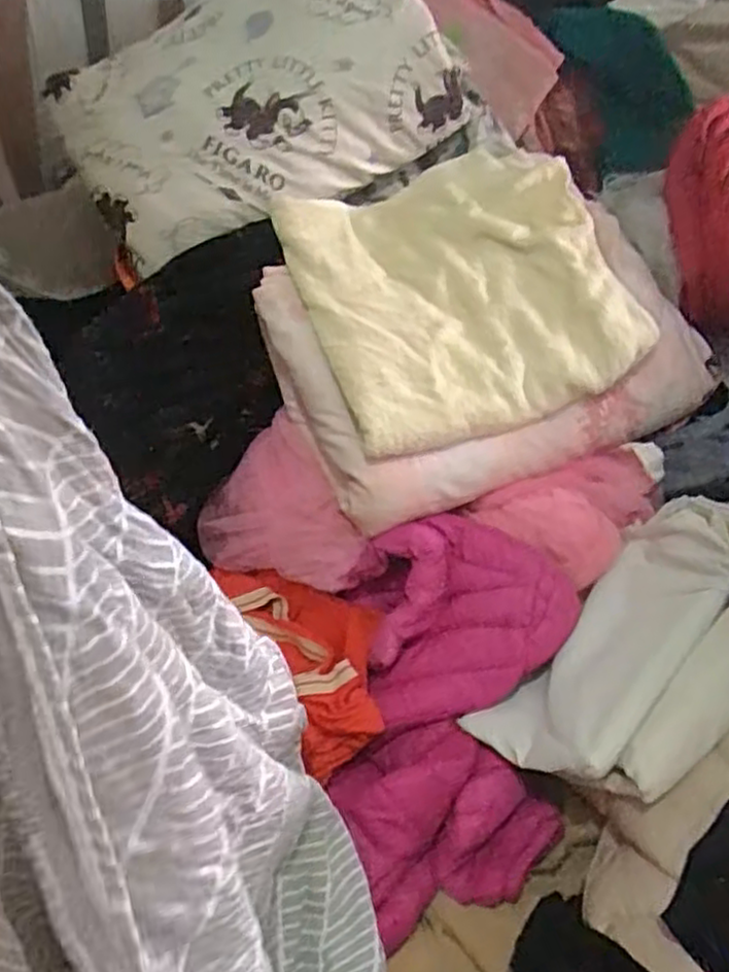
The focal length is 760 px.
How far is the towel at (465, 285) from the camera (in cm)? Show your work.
Endpoints: (320, 348), (595, 231)
Actual size ≈ 32.8 cm
Size in the image = sqrt((595 - 320)^2 + (348 - 231)^2) = 299 px
Depth = focal length * actual size / size in the image = 760 * 32.8 / 299 = 83.4 cm
